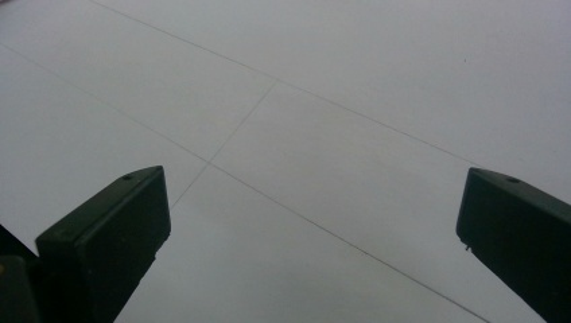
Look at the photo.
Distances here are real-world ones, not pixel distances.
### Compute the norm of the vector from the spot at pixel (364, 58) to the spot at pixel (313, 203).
14.3 centimetres.

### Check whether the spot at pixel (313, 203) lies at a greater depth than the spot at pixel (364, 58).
No.

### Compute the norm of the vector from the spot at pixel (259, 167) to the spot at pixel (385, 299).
11.5 centimetres.

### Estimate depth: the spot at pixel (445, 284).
16.7 centimetres.

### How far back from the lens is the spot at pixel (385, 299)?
16.5 centimetres.

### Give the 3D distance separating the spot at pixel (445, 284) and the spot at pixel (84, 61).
34.3 centimetres.

